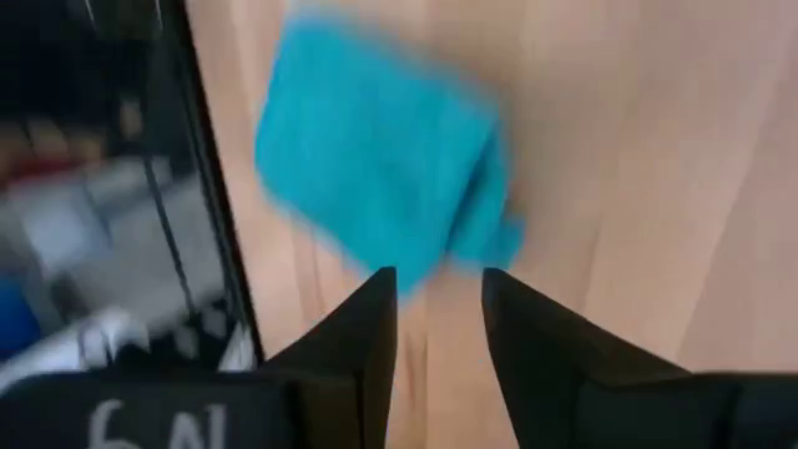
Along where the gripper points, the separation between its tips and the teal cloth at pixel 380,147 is 104 millimeters.
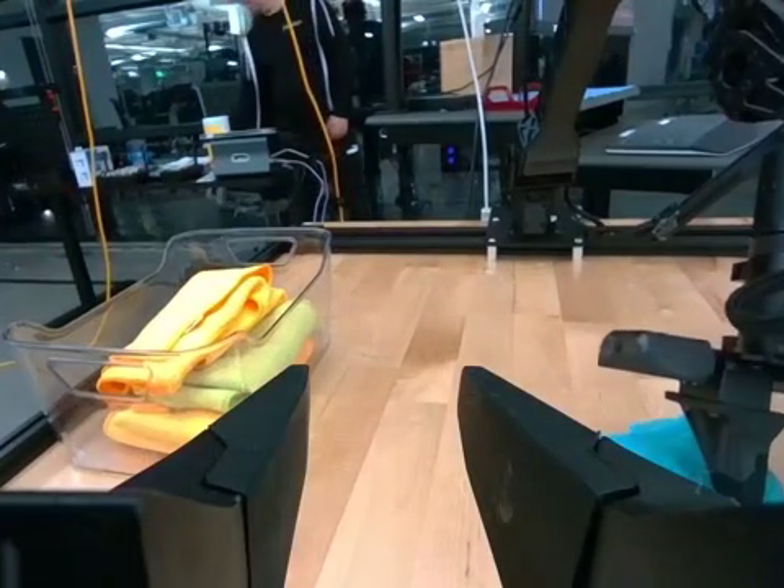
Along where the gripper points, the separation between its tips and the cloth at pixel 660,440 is 163 millimeters.
